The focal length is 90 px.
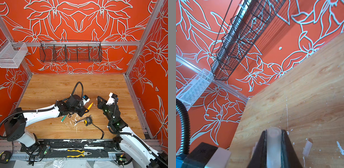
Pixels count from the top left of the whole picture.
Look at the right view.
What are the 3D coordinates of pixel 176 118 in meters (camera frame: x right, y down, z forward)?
(-0.520, 0.202, 0.696)

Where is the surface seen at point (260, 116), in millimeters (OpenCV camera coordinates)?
(5, 186, 595)

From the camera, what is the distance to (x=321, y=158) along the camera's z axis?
8.50 inches

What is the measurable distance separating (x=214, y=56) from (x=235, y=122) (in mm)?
532

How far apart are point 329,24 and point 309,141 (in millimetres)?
475

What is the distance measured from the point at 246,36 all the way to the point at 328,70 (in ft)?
1.481

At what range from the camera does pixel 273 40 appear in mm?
528

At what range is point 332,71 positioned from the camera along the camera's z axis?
308mm

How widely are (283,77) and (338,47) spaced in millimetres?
326

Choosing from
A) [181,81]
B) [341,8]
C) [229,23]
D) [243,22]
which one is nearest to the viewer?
[341,8]

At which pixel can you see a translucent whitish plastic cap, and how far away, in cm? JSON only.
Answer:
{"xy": [273, 146], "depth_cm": 7.3}

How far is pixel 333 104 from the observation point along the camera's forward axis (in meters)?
0.252

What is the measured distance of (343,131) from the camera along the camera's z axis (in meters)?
0.203

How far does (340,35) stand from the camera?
36.4cm

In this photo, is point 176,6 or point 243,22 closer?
point 243,22

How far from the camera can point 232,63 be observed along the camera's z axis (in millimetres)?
701

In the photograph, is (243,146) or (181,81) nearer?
(243,146)

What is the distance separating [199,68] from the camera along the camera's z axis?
2.845 feet
